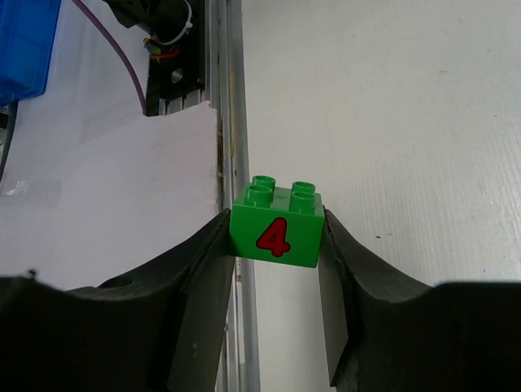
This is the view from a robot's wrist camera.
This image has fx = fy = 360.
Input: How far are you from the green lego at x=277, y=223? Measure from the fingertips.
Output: 3 centimeters
